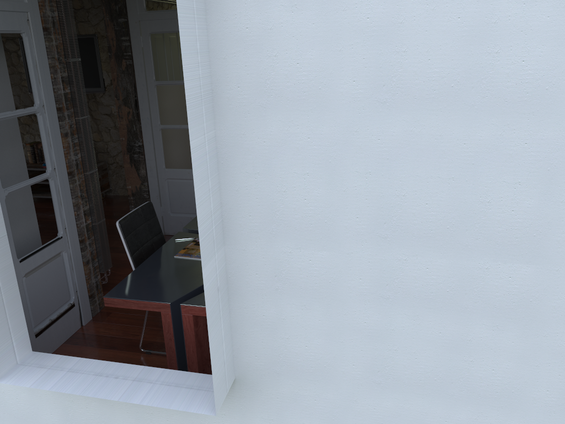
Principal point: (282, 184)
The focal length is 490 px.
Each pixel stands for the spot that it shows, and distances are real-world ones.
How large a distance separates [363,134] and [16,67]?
6410 mm

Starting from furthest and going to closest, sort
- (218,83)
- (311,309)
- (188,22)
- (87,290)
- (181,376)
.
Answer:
(87,290) > (181,376) > (311,309) > (218,83) > (188,22)

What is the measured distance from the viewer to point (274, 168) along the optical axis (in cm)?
164

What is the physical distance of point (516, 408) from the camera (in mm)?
1683

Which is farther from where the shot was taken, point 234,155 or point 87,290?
point 87,290

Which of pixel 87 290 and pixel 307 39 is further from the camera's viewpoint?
pixel 87 290

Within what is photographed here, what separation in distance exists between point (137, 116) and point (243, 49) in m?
3.64

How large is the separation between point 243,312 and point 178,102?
131 inches

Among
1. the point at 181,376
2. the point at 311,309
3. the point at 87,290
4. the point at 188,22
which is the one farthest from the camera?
the point at 87,290

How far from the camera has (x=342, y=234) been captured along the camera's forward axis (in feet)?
5.42

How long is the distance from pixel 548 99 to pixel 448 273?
612 millimetres

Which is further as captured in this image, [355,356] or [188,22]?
[355,356]

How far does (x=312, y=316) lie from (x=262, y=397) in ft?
1.43

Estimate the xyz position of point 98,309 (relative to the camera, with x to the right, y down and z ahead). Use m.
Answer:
(-1.42, 0.96, 3.76)

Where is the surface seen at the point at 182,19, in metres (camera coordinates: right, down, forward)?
(-0.28, -0.47, 1.39)

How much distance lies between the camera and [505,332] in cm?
161

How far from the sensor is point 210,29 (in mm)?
1556

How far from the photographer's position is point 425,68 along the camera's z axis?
4.72ft

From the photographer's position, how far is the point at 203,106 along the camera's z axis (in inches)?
61.1

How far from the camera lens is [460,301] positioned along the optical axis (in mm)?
1619

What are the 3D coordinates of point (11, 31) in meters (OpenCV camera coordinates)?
(-1.59, -0.90, 2.87)

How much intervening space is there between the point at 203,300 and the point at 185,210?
2.62m

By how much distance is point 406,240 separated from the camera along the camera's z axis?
1.60m
